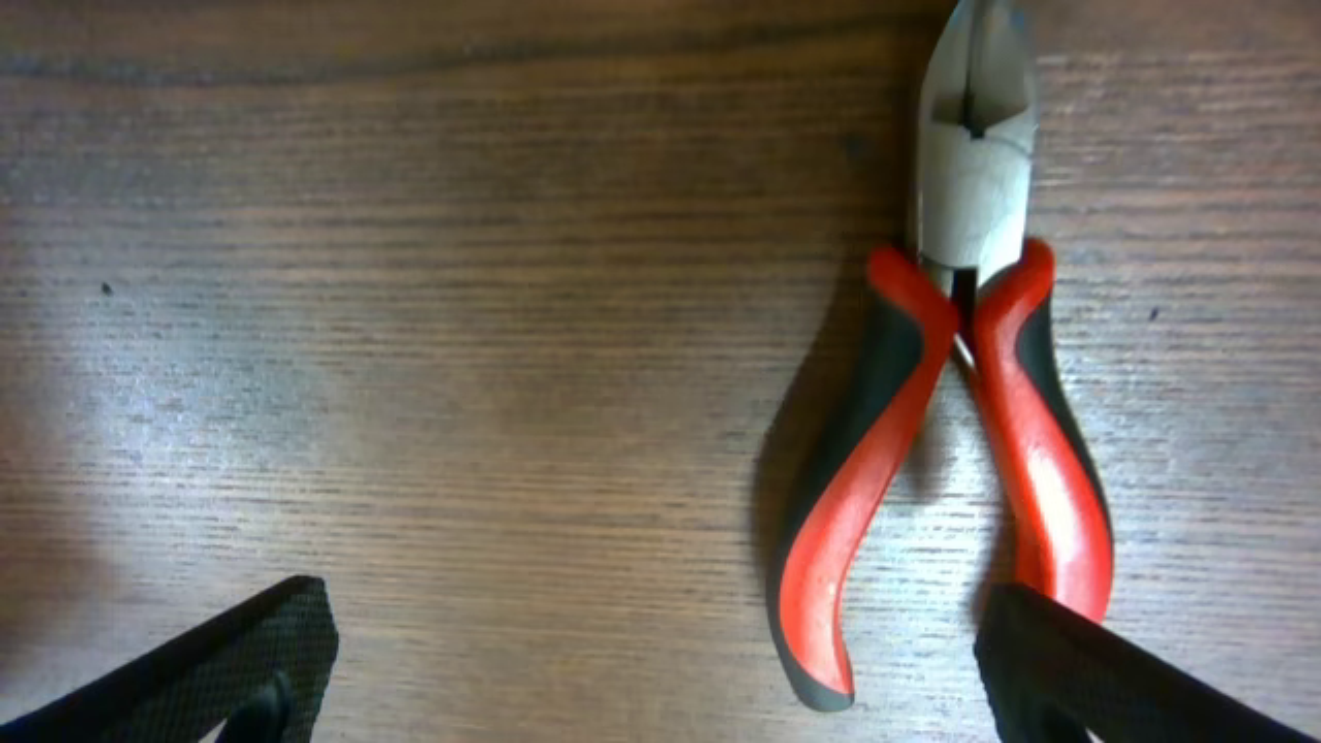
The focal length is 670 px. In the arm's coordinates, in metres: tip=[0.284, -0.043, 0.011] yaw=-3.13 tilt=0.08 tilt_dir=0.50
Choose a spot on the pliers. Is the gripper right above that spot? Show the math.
Pliers: pixel (960, 287)
Going straight down, the gripper lands at: (664, 513)
Error right in the image ≈ 0.037 m
Error up in the image ≈ 0.046 m
Image right, in the arm's axes = (cos(yaw), sin(yaw)) = (cos(-3.13), sin(-3.13)) = (-1.000, -0.012)
Image up, in the arm's axes = (-sin(yaw), cos(yaw)) = (0.012, -1.000)
Move = error right * image right + error up * image up = 0.037 * (-1.000, -0.012) + 0.046 * (0.012, -1.000) = (-0.036, -0.046) m
New position = tip + move = (0.284, -0.043) + (-0.036, -0.046) = (0.248, -0.089) m
Length of the move = sqrt((-0.036)^2 + (-0.046)^2) = 0.058 m
Lined up (within 0.02 m)? 0.058 >= 0.02, so no
